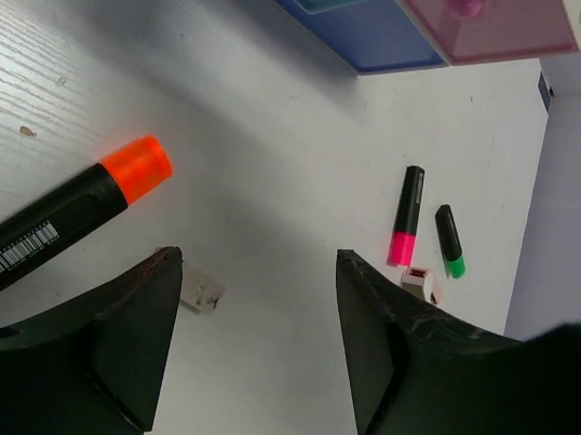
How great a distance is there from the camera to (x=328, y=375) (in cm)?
39.2

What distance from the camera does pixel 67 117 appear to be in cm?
19.9

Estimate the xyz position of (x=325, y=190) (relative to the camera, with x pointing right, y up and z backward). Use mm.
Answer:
(29, 23, -356)

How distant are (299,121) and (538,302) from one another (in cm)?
71.8

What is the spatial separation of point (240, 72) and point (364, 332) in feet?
0.713

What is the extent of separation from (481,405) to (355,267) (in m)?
0.071

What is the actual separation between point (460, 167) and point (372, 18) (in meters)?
0.332

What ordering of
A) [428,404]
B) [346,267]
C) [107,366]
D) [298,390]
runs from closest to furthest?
[428,404], [107,366], [346,267], [298,390]

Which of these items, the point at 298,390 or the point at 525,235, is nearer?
the point at 298,390

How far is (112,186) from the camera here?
20.4cm

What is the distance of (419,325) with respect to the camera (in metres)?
0.081

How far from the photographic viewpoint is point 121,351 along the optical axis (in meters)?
0.091

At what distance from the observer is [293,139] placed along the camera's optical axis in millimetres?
320

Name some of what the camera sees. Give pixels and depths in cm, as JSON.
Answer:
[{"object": "grey-white eraser", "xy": [200, 290], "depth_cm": 26.0}, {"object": "green-capped highlighter", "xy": [450, 242], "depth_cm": 53.7}, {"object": "pink-white eraser", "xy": [421, 283], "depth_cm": 46.0}, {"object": "pink drawer", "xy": [497, 12], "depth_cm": 24.8}, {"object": "orange-capped highlighter", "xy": [66, 218], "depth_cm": 19.2}, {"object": "pink-capped highlighter", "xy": [407, 218], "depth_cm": 44.5}]

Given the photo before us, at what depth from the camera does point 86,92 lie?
0.205 metres

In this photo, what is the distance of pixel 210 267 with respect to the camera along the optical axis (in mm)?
276

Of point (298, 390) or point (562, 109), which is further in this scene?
point (562, 109)

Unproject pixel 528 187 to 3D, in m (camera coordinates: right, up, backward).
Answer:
(0.455, 0.058, -0.823)
